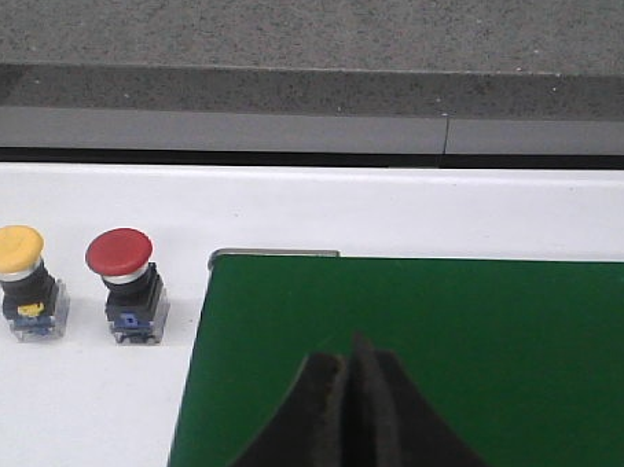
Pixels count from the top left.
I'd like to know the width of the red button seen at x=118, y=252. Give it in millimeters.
37
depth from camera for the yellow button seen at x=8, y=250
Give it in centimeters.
40.7
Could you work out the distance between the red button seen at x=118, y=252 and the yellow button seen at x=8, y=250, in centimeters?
6.5
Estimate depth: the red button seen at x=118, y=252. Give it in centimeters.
40.6
